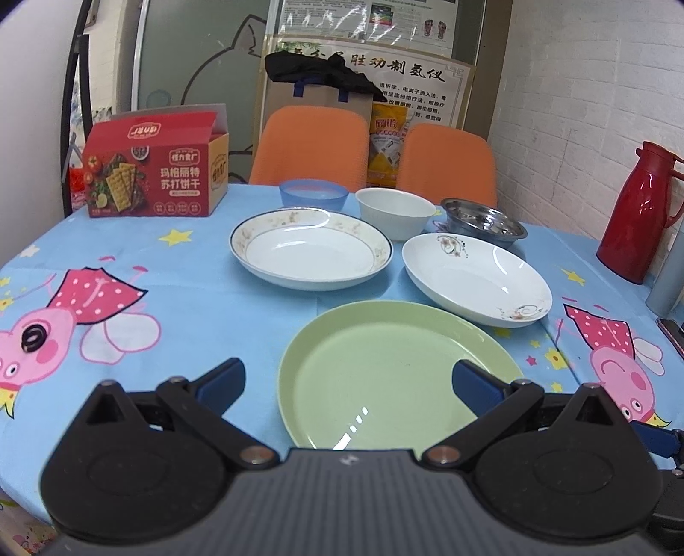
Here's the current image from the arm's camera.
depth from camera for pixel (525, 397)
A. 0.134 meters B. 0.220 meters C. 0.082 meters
C. 0.082 meters
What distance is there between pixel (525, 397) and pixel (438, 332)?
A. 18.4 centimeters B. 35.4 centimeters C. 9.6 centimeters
A. 18.4 centimeters
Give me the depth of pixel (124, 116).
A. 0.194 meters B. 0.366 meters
B. 0.366 meters
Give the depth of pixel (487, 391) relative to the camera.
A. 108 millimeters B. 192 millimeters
A. 108 millimeters
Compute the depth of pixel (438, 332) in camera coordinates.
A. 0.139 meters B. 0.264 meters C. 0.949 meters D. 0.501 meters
B. 0.264 meters
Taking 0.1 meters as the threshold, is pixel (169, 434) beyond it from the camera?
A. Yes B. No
B. No
